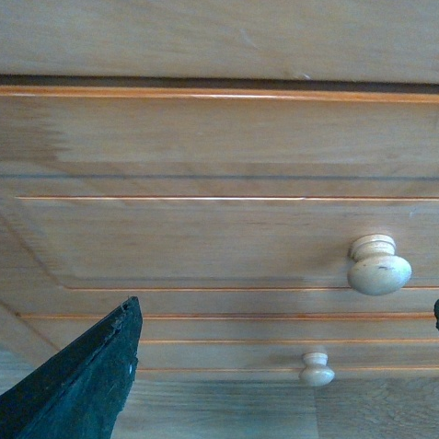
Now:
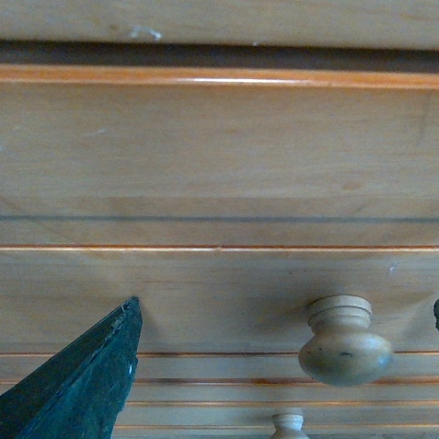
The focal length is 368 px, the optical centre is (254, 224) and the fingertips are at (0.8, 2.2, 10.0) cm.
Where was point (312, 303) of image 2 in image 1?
[354, 240]
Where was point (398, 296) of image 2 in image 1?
[413, 236]
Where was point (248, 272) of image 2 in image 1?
[317, 216]
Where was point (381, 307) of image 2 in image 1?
[401, 244]
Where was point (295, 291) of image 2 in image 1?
[345, 231]
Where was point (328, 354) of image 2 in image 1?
[369, 269]
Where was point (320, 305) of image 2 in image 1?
[360, 241]
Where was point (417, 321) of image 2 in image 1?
[425, 257]
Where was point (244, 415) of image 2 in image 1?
[279, 354]
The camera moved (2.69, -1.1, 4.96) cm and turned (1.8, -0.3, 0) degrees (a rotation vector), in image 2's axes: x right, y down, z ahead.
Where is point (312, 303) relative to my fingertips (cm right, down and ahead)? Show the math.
Match in image 1: (354, 240)
Lens distortion: small
Corrected for the turn = (354, 240) rotated by (-1.8, 0.3, 0) degrees = (356, 252)
Parallax in y = 252 - 303 = -51 px
Pixels from centre = 252 - 224 = 28 px
Depth = (focal length * move down - pixels from centre * move ahead) / parallax = (368 * (-1.1) - 28 * 4.96) / (-51) = (-404.8 - 138.88) / (-51) = -543.68 / (-51) = 10.7 cm
Right of the camera = (x - centre x) * depth / focal length = (312 - 254) * 10.7 / 368 = 1.7 cm
Down from the camera = (y - centre y) * depth / focal length = (303 - 224) * 10.7 / 368 = 2.3 cm
Offset = (right, down, depth) - fingertips = (1.7, 2.3, 10.7) - (0.8, 2.2, 10.0) = (0.9, 0.1, 0.7) cm
Between the fingers? maybe
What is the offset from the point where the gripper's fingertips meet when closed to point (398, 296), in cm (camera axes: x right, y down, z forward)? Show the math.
Match in image 1: (413, 236)
Lens distortion: small
Corrected for the turn = (413, 236) rotated by (-1.8, 0.3, 0) degrees = (416, 248)
Parallax in y = 248 - 296 = -48 px
Pixels from centre = 248 - 224 = 24 px
Depth = (focal length * move down - pixels from centre * move ahead) / parallax = (368 * (-1.1) - 24 * 4.96) / (-48) = (-404.8 - 119.04) / (-48) = -523.84 / (-48) = 10.9 cm
Right of the camera = (x - centre x) * depth / focal length = (398 - 254) * 10.9 / 368 = 4.3 cm
Down from the camera = (y - centre y) * depth / focal length = (296 - 224) * 10.9 / 368 = 2.1 cm
Offset = (right, down, depth) - fingertips = (4.3, 2.1, 10.9) - (0.8, 2.2, 10.0) = (3.5, -0.1, 0.9) cm
Between the fingers? maybe
